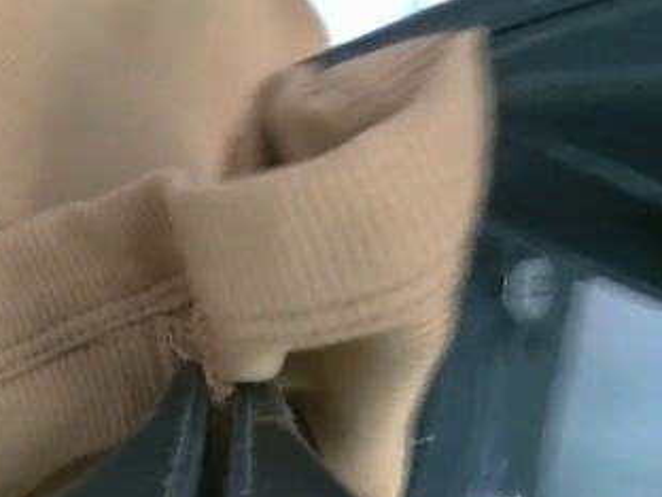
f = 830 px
Looking through the camera, the spot at pixel (499, 396) is about 37.8 cm away.
Judging by eye, the spot at pixel (64, 357) is 12.7 cm from the camera.
Of the spot at pixel (11, 262) and the spot at pixel (457, 353), the more remote from the camera is the spot at pixel (457, 353).
